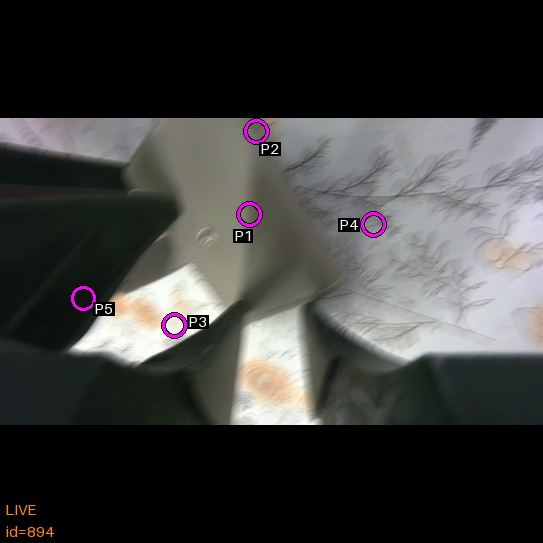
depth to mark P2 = 11.6 cm
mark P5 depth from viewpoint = 11.4 cm
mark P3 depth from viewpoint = 20.7 cm
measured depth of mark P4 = 11.8 cm
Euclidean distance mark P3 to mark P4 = 15.9 cm
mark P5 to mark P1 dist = 7.9 cm
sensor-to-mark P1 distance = 12.3 cm
